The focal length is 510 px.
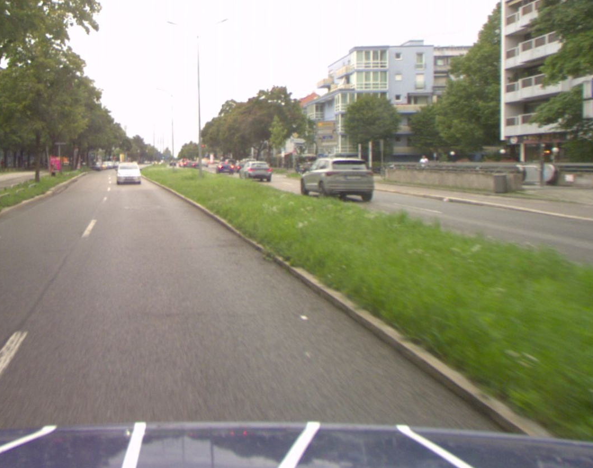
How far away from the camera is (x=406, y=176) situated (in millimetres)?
31726

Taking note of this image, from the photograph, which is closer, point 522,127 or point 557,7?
point 557,7

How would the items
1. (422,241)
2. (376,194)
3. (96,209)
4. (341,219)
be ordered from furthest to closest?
(376,194)
(96,209)
(341,219)
(422,241)

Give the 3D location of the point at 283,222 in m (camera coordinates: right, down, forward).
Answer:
(-0.34, -0.22, 9.93)

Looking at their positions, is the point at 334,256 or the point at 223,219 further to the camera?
the point at 223,219

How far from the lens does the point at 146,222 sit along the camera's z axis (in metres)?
13.1

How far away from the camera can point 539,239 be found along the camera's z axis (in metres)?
11.3

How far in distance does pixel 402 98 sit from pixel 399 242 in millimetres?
66917

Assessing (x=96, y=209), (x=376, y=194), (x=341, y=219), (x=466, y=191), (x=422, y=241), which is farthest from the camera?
(x=466, y=191)

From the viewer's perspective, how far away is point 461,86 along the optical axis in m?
53.4

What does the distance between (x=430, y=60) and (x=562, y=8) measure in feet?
158

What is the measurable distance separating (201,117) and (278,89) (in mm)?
47272

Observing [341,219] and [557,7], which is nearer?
[341,219]

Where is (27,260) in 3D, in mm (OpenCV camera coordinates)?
(-4536, 535, 7979)

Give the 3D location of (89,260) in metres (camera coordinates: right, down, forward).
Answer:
(-3.44, 0.50, 8.09)

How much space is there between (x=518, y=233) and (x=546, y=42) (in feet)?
119

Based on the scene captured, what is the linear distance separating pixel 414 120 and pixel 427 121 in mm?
1423

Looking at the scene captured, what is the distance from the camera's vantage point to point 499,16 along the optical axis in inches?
2138

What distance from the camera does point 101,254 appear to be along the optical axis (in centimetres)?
877

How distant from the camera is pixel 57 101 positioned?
2633 cm

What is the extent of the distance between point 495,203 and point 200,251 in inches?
542

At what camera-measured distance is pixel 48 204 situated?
18620mm

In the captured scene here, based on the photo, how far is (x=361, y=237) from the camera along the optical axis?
28.2ft
